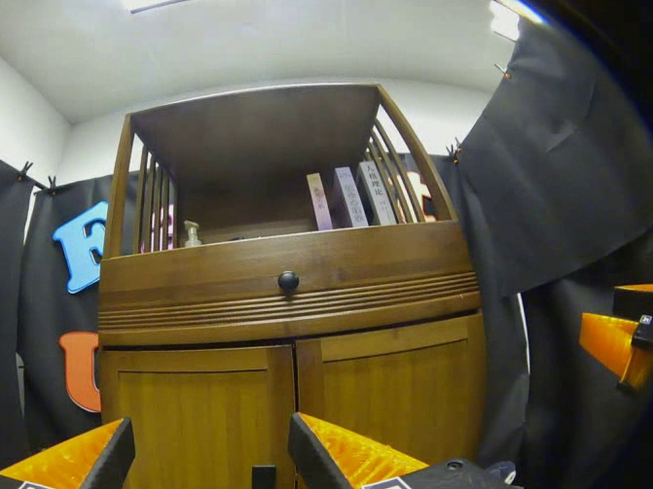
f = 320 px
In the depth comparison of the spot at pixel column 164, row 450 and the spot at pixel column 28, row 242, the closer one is the spot at pixel column 164, row 450.
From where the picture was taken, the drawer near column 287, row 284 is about 14.0 inches away.
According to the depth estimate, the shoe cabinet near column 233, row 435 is 11.6 inches from the camera.
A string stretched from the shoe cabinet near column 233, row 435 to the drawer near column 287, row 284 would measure 8.7 inches.
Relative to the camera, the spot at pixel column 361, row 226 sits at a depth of 25.0 inches.
